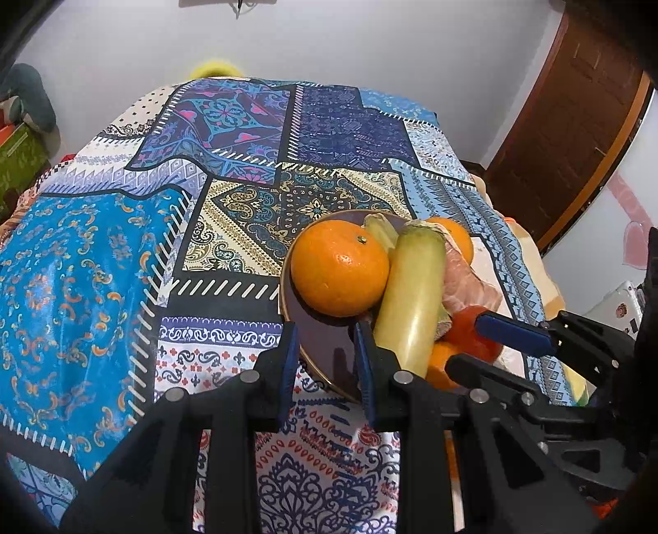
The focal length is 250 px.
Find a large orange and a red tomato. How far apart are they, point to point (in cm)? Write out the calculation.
Large orange: at (339, 265), depth: about 14.6 cm
Red tomato: at (462, 334), depth: about 15.3 cm
Gap across the image: about 9.8 cm
Depth gap = 15.3 - 14.6 = 0.7 cm
Total distance = sqrt(gap across the image^2 + depth gap^2) = sqrt(9.8^2 + 0.7^2) = 9.8 cm
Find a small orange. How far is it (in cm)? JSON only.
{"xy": [460, 234], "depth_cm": 20.7}
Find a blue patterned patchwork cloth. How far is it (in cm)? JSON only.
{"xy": [140, 269], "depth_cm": 14.7}
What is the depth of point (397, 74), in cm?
103.8
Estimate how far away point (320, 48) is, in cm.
84.3
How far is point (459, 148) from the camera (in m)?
1.650
